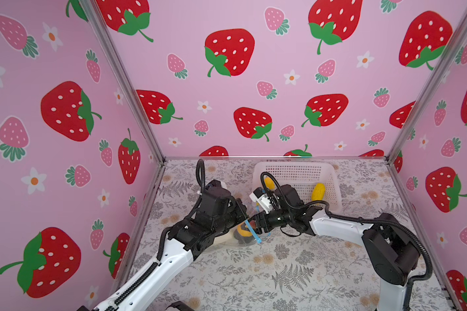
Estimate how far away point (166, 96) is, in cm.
101.8
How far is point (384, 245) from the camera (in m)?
0.50
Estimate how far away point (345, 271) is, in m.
0.88
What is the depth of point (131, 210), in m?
1.01
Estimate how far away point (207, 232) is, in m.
0.55
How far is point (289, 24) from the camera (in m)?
0.82
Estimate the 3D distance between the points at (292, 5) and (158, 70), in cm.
54.3
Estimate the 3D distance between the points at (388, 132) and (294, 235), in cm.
73.7
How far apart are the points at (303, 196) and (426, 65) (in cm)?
69.4
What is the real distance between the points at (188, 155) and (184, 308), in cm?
79.8
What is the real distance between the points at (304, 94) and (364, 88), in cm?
24.7
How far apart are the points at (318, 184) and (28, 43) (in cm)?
102.5
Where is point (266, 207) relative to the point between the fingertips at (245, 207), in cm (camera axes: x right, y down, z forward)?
6.8, 0.2, 2.0
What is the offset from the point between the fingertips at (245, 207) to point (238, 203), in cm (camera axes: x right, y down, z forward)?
-1.0, -2.4, -10.9
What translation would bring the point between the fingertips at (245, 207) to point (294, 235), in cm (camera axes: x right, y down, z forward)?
16.2, 9.2, 0.8
